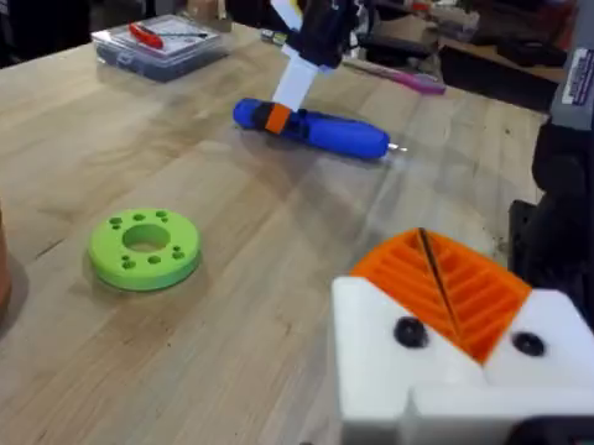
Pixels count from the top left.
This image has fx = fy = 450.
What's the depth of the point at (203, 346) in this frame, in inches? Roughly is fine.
The point at (203, 346) sits about 13 inches away.
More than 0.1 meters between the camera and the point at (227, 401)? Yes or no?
Yes
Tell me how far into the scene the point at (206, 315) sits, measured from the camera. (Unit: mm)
Somewhere near 354 millimeters.
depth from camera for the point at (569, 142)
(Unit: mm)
376 millimeters or so.
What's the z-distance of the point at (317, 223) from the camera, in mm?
471 millimeters, roughly.
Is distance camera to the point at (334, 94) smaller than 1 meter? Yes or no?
Yes
